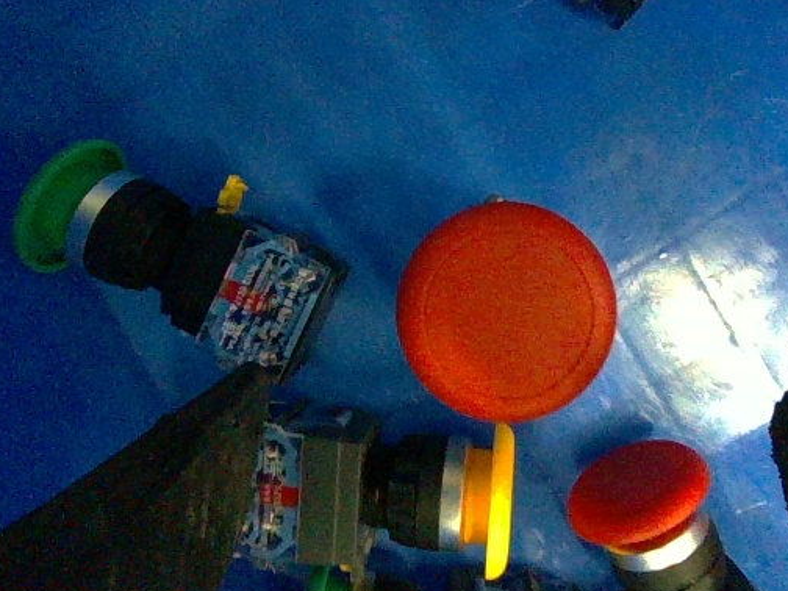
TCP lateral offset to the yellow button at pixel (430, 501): Left: 16mm
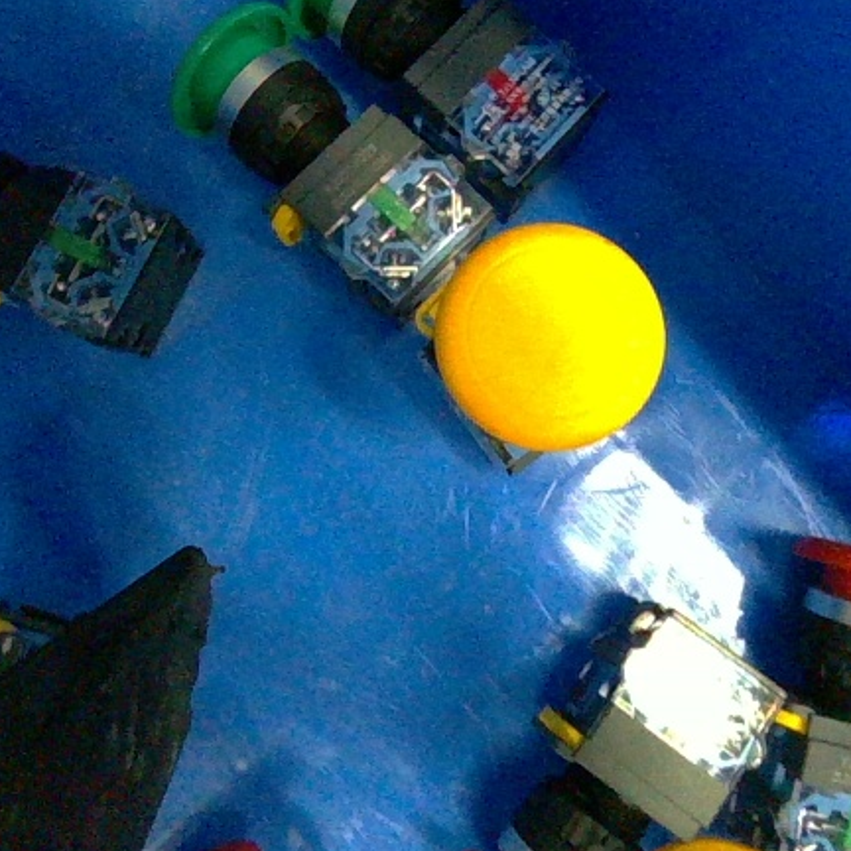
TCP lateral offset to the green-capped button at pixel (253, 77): Left: 56mm
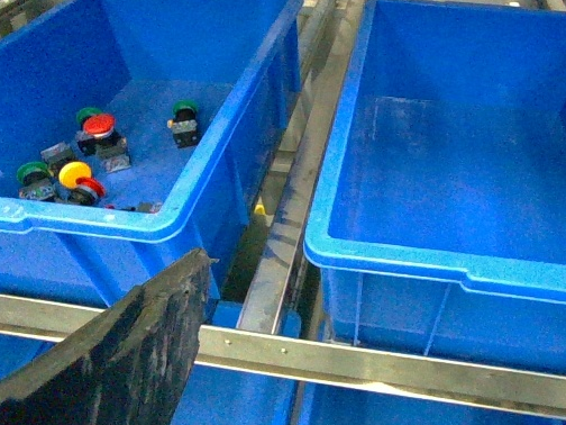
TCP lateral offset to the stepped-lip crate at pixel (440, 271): Right: 55mm
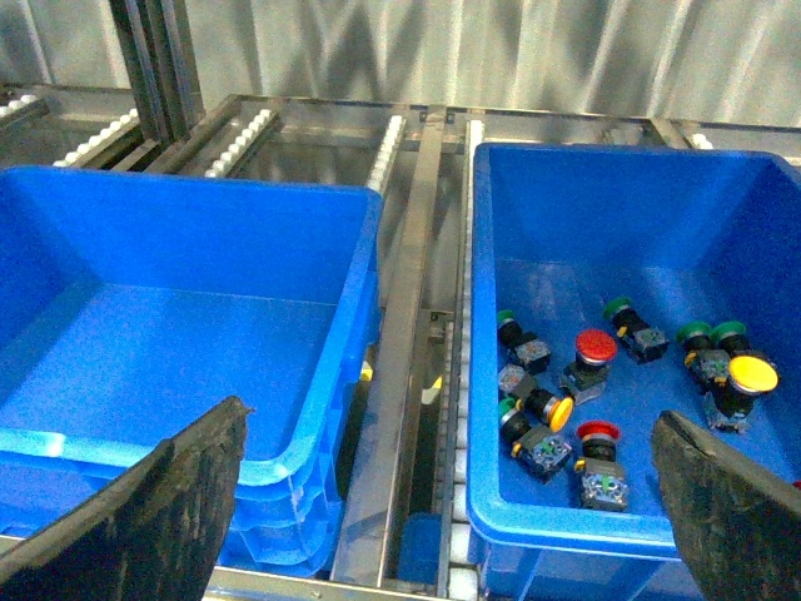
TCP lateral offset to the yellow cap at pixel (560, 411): Right: 147mm
